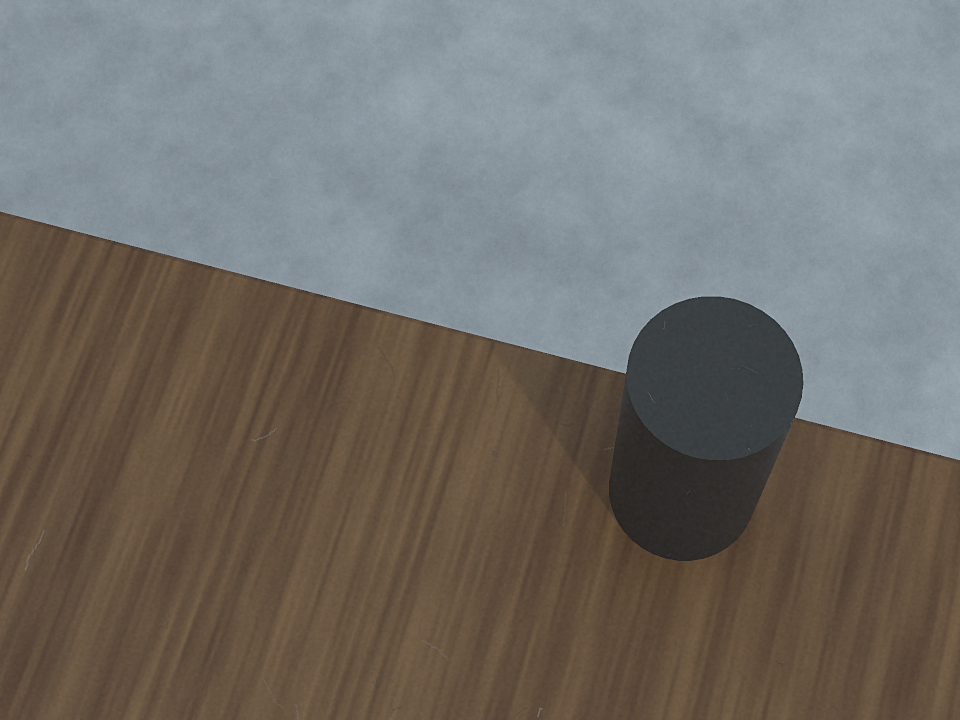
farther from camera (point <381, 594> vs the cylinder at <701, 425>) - Point <381, 594>.
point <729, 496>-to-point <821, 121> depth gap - 1060 mm.
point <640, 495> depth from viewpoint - 445 mm.
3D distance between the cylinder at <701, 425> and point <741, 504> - 47 mm.
